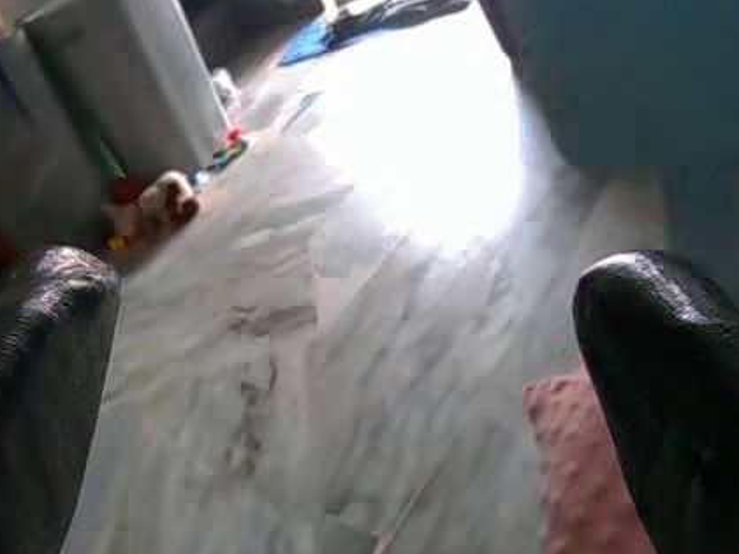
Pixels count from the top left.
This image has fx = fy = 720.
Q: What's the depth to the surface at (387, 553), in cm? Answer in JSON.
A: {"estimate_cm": 88.5}
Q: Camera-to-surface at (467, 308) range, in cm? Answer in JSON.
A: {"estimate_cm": 115.8}
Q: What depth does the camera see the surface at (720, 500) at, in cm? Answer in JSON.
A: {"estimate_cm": 7.3}
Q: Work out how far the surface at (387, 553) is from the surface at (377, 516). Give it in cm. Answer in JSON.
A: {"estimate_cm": 5.3}
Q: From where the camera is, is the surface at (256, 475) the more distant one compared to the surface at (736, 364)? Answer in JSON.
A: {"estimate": true}
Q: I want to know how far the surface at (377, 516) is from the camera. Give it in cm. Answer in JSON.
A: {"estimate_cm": 92.7}
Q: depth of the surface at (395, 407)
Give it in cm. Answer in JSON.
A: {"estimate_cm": 105.0}
